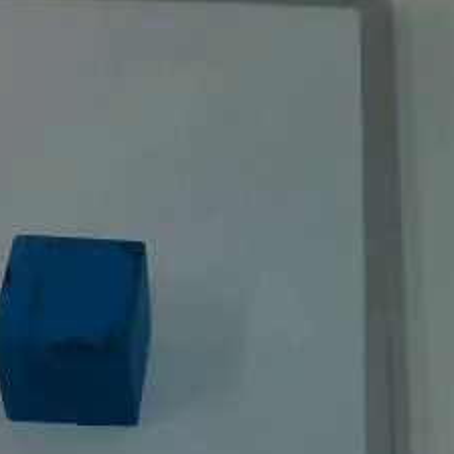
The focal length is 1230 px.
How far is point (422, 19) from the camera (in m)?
0.634
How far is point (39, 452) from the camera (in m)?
0.457
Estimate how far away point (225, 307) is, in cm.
50.1
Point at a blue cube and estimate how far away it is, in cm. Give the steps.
Location: (71, 325)
Opposite edges: (65, 421), (75, 239)
Span in the image = √((75 − 65)² + (421 − 239)²) = 182 px
Actual span ≈ 6.8 cm
Distance from the camera = focal length × actual span / span in the image = 1230 × 6.8 / 182 = 46.0 cm
